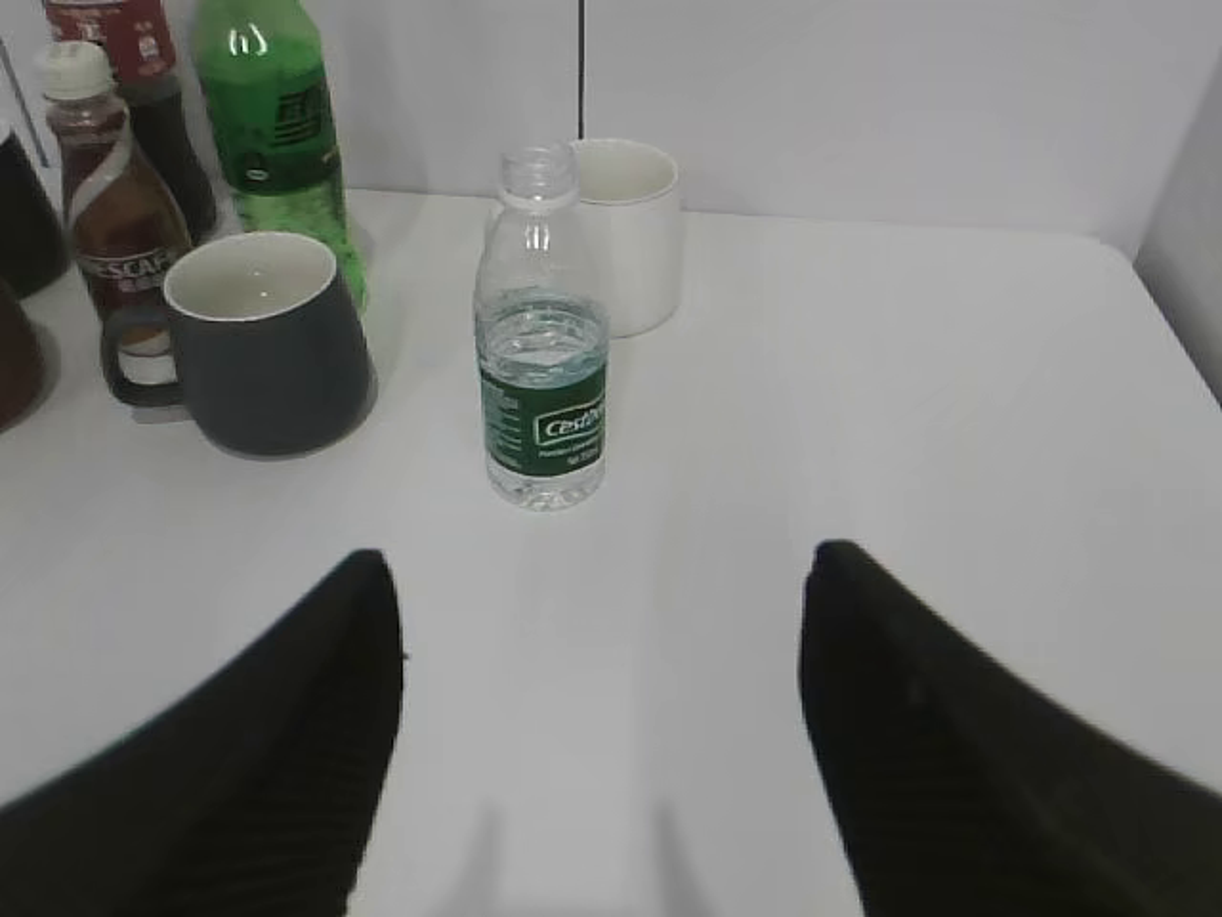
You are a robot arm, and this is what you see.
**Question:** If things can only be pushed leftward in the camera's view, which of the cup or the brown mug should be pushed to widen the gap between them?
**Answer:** The brown mug.

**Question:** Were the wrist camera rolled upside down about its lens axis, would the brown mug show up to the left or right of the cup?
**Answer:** Right.

